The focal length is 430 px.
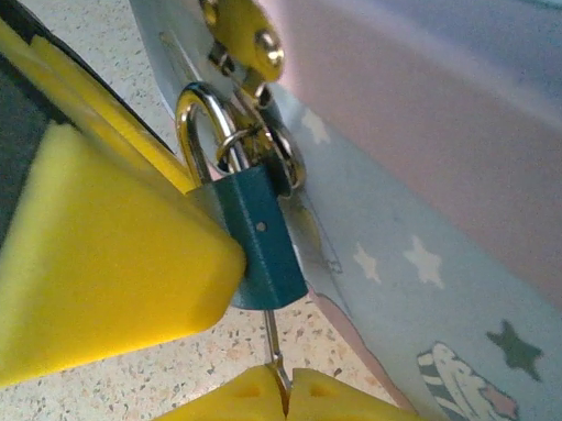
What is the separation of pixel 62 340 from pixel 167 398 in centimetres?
13.4

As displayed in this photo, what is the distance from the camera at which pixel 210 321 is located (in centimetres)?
7.2

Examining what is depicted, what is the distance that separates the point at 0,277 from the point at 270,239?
0.131 feet

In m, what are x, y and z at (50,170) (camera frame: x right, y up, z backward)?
(-0.026, 0.004, -0.047)

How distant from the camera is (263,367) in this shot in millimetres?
88

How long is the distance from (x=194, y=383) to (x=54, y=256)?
13.6 cm

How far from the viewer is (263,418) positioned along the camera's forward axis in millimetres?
68

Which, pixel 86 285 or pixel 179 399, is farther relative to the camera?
pixel 179 399

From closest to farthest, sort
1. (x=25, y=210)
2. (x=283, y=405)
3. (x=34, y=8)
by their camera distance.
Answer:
(x=25, y=210), (x=283, y=405), (x=34, y=8)

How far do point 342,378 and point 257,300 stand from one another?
0.273 ft

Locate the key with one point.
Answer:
[275, 349]

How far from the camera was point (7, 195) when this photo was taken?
0.154 ft

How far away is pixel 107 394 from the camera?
186 mm

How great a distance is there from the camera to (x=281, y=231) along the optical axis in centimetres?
7.5

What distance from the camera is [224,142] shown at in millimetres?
78

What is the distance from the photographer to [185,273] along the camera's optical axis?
63 millimetres

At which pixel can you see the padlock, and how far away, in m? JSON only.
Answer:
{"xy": [256, 233], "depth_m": 0.073}

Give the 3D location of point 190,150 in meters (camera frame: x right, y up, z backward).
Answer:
(-0.018, 0.012, -0.088)

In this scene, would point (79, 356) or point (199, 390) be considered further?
point (199, 390)
